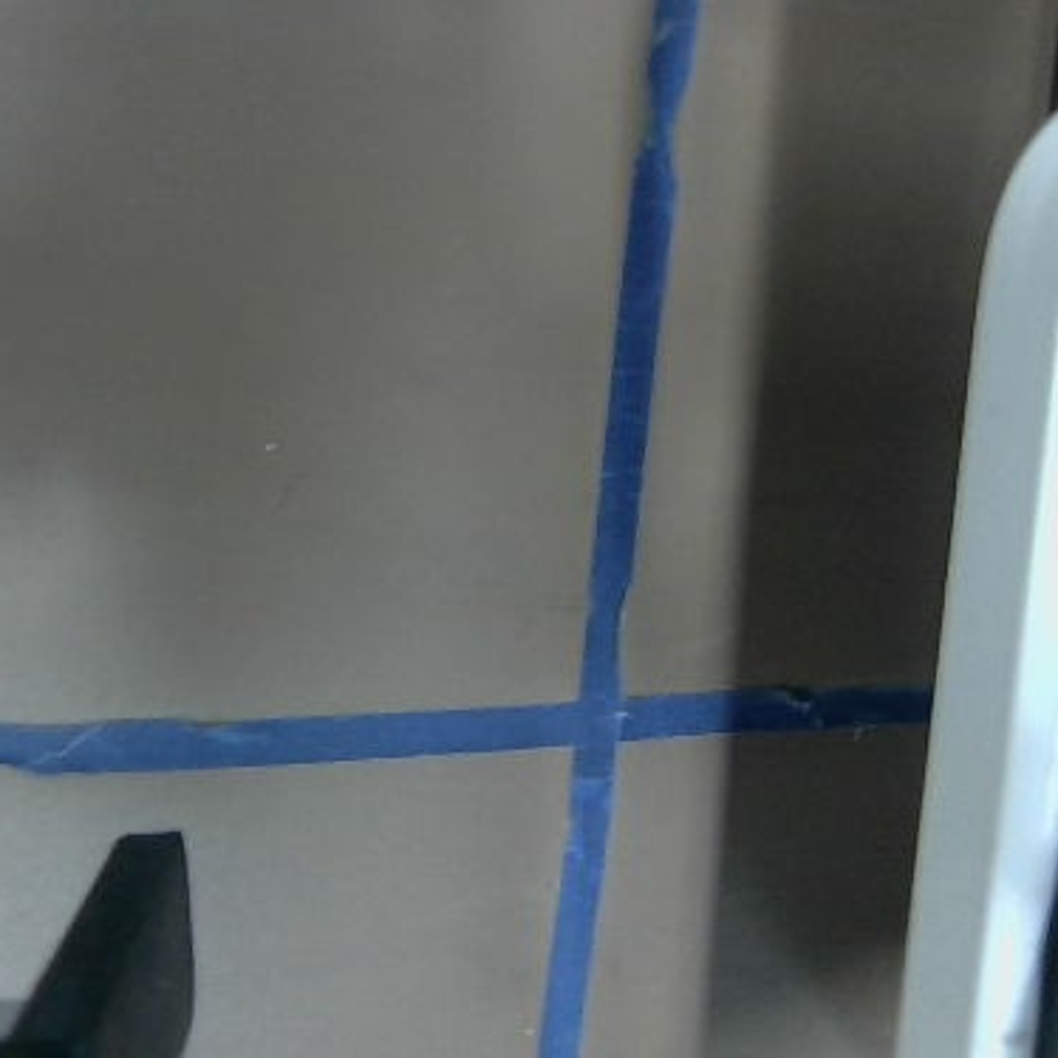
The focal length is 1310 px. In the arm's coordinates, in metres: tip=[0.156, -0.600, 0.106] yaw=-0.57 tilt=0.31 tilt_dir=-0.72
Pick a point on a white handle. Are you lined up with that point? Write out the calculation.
White handle: at (1033, 550)
Going straight down, the gripper lands at: (369, 583)
Error right in the image ≈ 0.053 m
Error up in the image ≈ 0.038 m
Image right, in the arm's axes = (cos(yaw), sin(yaw)) = (cos(-0.57), sin(-0.57)) = (0.842, -0.540)
Image up, in the arm's axes = (-sin(yaw), cos(yaw)) = (0.540, 0.842)
Move = error right × image right + error up × image up = 0.053 × (0.842, -0.540) + 0.038 × (0.540, 0.842) = (0.065, 0.003) m
Target = tip + move = (0.156, -0.600) + (0.065, 0.003) = (0.221, -0.597) m
Length of the move = √(0.065² + 0.003²) = 0.065 m
Lined up (within 0.02 m)? 0.065 ≥ 0.02, so no
